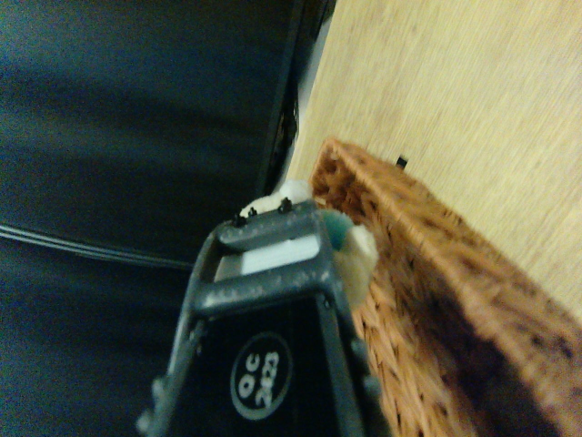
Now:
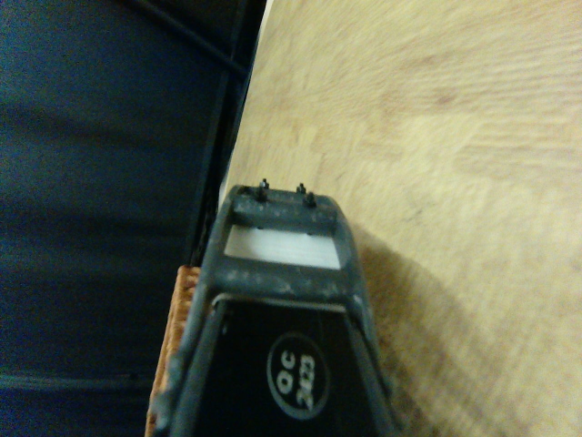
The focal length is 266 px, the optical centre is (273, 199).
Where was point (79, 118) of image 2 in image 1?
out of view
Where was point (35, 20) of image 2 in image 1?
out of view
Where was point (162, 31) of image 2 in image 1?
out of view
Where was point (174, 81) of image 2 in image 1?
out of view
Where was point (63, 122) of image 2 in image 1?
out of view
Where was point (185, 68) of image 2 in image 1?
out of view
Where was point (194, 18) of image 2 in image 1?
out of view
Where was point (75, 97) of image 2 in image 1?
out of view
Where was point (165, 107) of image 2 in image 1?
out of view
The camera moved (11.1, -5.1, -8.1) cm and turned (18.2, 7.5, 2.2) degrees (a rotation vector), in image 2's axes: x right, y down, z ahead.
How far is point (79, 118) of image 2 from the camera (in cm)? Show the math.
In image 1: out of view, so can't triangulate
Depth by eye ≈ 47.5 cm
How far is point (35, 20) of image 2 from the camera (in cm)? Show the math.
In image 1: out of view, so can't triangulate
Depth by eye ≈ 43.1 cm
